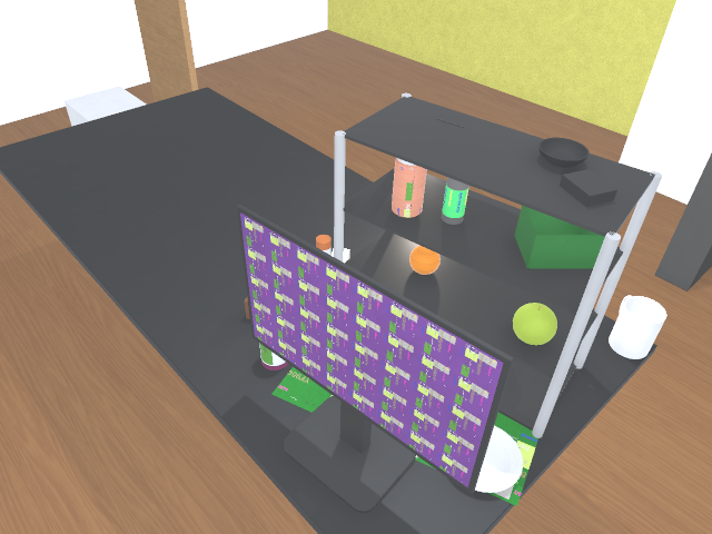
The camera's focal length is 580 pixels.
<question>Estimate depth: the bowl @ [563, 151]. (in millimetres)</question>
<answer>The bowl @ [563, 151] has a depth from the camera of 1036 mm.</answer>
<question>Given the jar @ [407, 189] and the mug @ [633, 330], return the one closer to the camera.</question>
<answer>Checking the jar @ [407, 189] against the mug @ [633, 330], the one with less depth is the jar.</answer>
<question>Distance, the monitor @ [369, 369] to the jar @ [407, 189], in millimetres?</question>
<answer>The distance of the monitor @ [369, 369] from the jar @ [407, 189] is about 368 mm.</answer>
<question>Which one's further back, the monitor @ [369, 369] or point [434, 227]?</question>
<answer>Checking the monitor @ [369, 369] against point [434, 227], the farther from the camera turns out to be point [434, 227].</answer>
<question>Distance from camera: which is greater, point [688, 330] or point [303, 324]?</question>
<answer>Depth comparison of point [688, 330] and point [303, 324]: the farther is point [688, 330].</answer>
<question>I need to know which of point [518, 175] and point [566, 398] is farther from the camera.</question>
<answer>Seen from the camera, of point [518, 175] and point [566, 398] the further one is point [566, 398].</answer>
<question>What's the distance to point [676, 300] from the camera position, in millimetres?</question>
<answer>The distance between the lens and point [676, 300] is 2482 mm.</answer>
